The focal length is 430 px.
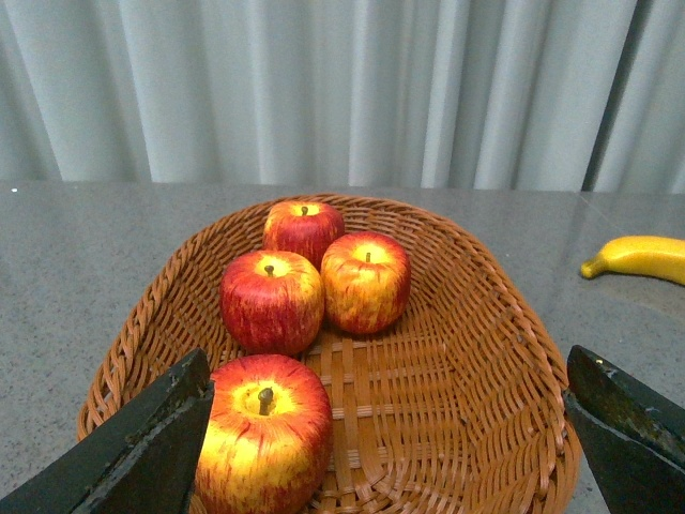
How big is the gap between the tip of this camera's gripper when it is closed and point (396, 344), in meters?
0.218

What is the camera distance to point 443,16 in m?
0.528

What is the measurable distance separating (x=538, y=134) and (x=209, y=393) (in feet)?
2.146

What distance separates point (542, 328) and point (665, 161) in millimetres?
567

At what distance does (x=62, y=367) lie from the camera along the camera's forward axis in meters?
0.305

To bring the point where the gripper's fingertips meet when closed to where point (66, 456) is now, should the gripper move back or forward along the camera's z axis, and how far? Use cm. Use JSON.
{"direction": "back", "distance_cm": 3.5}

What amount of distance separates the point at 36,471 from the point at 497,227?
19.24 inches

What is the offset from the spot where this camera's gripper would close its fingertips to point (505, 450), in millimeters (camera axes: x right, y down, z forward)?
(71, 70, 106)

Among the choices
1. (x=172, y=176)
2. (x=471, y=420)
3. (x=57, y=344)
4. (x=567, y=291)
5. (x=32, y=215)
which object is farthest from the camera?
(x=172, y=176)

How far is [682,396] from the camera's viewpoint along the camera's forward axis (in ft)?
0.950

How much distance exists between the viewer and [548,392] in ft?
0.668

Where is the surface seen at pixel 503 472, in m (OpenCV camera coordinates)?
(0.076, 0.098, 0.198)

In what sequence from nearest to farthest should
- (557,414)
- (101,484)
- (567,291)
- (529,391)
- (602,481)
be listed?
(101,484) → (602,481) → (557,414) → (529,391) → (567,291)

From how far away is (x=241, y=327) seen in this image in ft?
0.878

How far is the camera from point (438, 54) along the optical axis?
55.2cm

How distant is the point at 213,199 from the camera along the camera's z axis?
0.586m

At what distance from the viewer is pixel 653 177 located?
64.3cm

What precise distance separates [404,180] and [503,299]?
41.9 cm

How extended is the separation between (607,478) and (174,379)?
0.292 feet

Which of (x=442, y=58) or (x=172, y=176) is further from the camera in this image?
(x=172, y=176)

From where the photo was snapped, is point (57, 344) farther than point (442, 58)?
No

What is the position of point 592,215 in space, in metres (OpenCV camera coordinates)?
(0.329, -0.063, 0.558)

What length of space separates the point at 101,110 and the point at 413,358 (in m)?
0.583

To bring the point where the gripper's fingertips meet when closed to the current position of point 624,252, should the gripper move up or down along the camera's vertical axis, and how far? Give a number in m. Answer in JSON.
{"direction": "up", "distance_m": 0.033}

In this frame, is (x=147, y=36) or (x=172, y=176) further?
(x=172, y=176)

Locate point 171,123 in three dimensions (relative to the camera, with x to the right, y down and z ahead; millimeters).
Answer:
(-240, -197, 599)

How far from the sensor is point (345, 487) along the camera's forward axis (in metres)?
0.219
